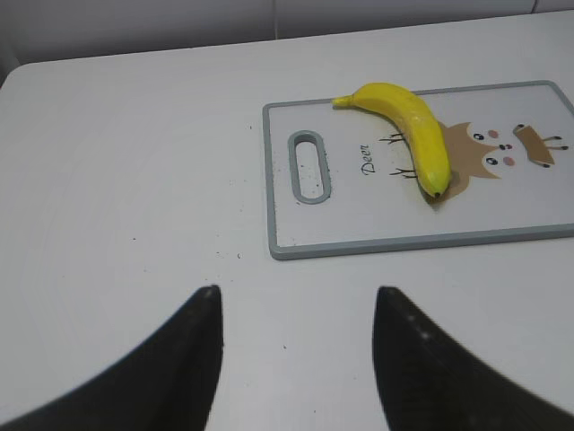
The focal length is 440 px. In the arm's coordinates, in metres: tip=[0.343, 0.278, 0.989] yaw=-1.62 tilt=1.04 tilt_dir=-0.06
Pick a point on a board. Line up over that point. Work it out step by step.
Board: at (345, 195)
Going straight down, the gripper lands: below the image
Gap right in the image: about 0.057 m
Gap up in the image: about 0.235 m
Image right, in the arm's axes = (cos(yaw), sin(yaw)) = (cos(-1.62), sin(-1.62)) = (-0.049, -0.999)
Image up, in the arm's axes = (-sin(yaw), cos(yaw)) = (0.999, -0.049)
Move = gap right * image right + gap up * image up = 0.057 * (-0.049, -0.999) + 0.235 * (0.999, -0.049) = (0.232, -0.068) m
New position = tip + move = (0.343, 0.278) + (0.232, -0.068) = (0.575, 0.210) m
Length of the move = sqrt(0.232^2 + (-0.068)^2) = 0.242 m
Lined up to begin with (within 0.02 m)? 0.242 >= 0.02, so no
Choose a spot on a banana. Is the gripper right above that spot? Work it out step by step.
Banana: at (391, 101)
Going straight down, the gripper lands: below the image
Gap right in the image: about 0.111 m
Gap up in the image: about 0.348 m
Image right, in the arm's axes = (cos(yaw), sin(yaw)) = (cos(-1.62), sin(-1.62)) = (-0.049, -0.999)
Image up, in the arm's axes = (-sin(yaw), cos(yaw)) = (0.999, -0.049)
Move = gap right * image right + gap up * image up = 0.111 * (-0.049, -0.999) + 0.348 * (0.999, -0.049) = (0.342, -0.128) m
New position = tip + move = (0.343, 0.278) + (0.342, -0.128) = (0.685, 0.150) m
Length of the move = sqrt(0.342^2 + (-0.128)^2) = 0.365 m
Lined up (within 0.02 m)? 0.365 >= 0.02, so no
